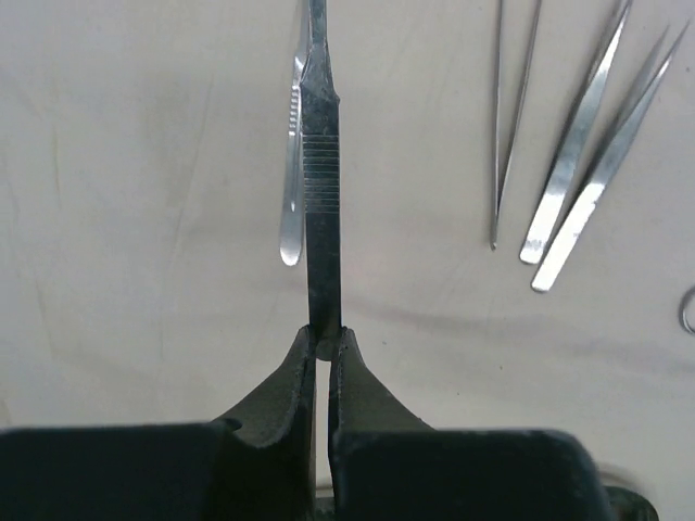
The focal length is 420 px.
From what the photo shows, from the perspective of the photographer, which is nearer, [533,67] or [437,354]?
[533,67]

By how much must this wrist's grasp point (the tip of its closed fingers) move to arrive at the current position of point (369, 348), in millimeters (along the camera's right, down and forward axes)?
(17, 24, 93)

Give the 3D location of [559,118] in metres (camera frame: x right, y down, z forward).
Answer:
(0.098, -0.069, 0.200)

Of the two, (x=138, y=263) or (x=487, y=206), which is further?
(x=138, y=263)

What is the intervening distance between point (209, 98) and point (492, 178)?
0.487 feet

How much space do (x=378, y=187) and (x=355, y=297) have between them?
0.061m

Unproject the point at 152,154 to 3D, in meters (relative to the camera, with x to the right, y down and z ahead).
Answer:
(-0.108, -0.058, 0.224)

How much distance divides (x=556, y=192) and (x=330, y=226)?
143 millimetres

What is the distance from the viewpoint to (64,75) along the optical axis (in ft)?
0.712

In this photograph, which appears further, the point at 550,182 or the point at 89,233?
the point at 89,233

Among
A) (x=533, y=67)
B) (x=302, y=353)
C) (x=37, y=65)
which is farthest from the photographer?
(x=37, y=65)

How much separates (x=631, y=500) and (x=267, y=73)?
0.315 meters

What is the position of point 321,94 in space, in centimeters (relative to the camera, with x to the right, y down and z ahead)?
(-0.8, -4.1, 10.2)

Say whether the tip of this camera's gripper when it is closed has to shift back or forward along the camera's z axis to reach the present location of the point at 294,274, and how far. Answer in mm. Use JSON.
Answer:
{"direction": "forward", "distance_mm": 85}

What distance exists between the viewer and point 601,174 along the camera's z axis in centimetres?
20.4

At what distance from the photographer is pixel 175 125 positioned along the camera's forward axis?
0.218 meters

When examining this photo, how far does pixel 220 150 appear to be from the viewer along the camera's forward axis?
22.0cm

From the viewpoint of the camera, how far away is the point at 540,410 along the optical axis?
0.242 meters

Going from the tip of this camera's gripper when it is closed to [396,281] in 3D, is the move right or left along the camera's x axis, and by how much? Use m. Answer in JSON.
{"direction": "right", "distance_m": 0.031}

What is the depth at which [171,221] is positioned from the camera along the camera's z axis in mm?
233

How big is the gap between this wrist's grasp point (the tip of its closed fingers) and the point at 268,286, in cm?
9.8

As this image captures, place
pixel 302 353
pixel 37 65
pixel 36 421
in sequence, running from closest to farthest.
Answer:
pixel 302 353 < pixel 37 65 < pixel 36 421

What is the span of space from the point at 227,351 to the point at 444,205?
0.494 feet

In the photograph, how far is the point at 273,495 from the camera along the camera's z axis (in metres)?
0.052

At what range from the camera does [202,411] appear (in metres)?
0.265

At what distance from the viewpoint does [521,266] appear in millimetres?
221

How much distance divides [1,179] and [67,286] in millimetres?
68
